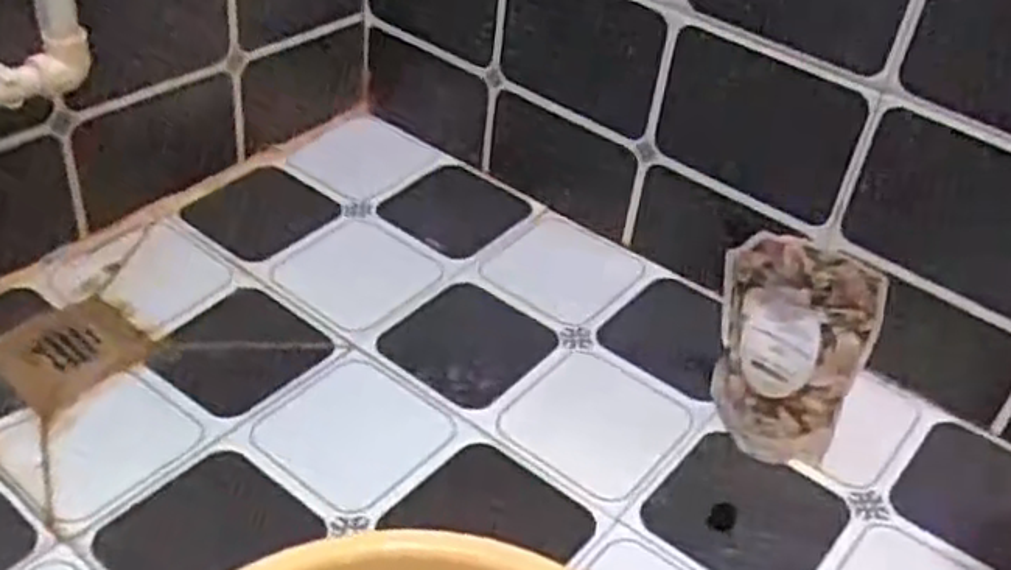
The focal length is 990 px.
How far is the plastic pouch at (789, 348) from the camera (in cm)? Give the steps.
Edge pixels: (785, 234), (785, 463)
Real span ≈ 18.5 cm
Apparent span = 463 - 234 = 229 px
Distance = focal length · real span / apparent span = 990 · 18.5 / 229 = 80.0 cm
